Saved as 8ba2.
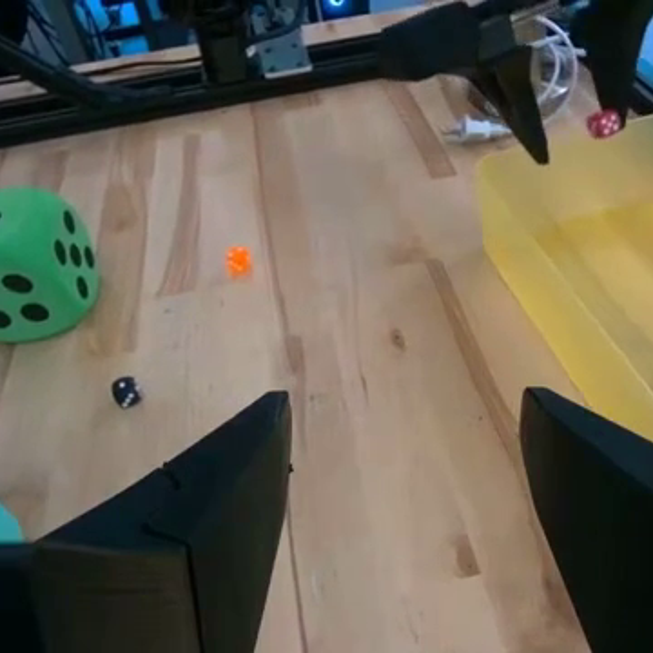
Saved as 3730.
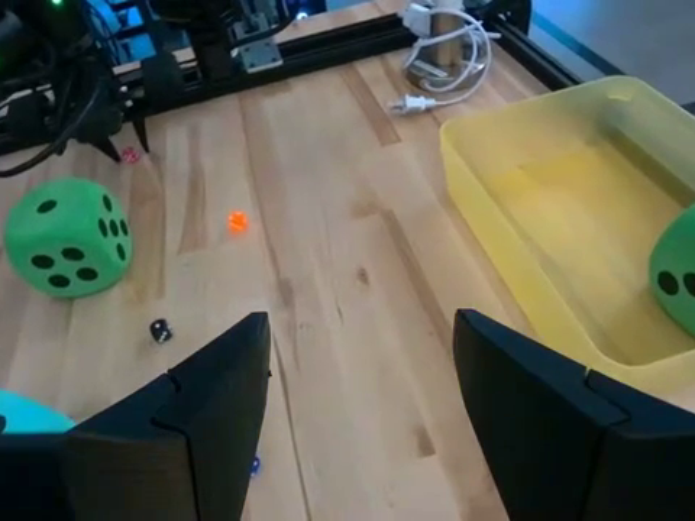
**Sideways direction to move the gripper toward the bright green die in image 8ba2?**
left

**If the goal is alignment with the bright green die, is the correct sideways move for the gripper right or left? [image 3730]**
left

